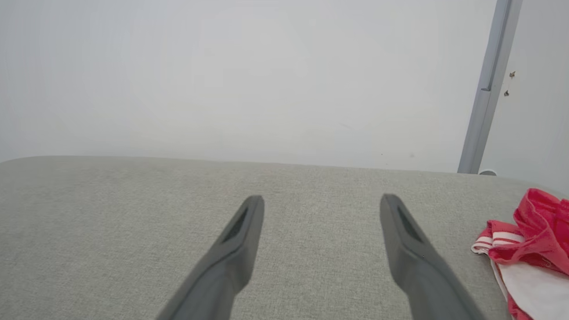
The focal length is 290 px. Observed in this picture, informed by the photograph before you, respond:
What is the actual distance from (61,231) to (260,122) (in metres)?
0.405

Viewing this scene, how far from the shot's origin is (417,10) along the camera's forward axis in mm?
495

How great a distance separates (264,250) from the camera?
30.2 centimetres

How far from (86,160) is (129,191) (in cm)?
20.9

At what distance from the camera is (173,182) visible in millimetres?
444

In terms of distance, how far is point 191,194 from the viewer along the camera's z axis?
407 millimetres

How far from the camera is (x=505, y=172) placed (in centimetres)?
60.9

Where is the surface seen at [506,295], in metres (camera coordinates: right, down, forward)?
(0.195, 0.120, 0.234)

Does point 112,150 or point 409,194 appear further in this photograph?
point 112,150

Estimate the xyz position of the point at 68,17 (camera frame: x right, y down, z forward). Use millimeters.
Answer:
(-460, -305, 640)

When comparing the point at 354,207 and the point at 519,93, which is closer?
the point at 354,207

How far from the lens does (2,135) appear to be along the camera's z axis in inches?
33.16

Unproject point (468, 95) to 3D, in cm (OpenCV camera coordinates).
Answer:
(36.9, -12.9, 54.0)

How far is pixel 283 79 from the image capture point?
23.92 inches

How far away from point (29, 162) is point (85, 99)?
0.206 metres

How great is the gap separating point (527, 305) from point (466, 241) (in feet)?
0.297

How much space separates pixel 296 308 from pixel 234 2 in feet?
1.762

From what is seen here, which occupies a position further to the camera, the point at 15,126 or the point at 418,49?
the point at 15,126

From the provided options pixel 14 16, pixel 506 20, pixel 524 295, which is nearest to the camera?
pixel 524 295

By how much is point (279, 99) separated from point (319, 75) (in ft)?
0.334

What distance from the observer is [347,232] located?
0.318 meters

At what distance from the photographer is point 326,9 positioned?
1.727 feet

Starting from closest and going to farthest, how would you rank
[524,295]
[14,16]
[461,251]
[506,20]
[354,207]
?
[524,295], [461,251], [354,207], [506,20], [14,16]
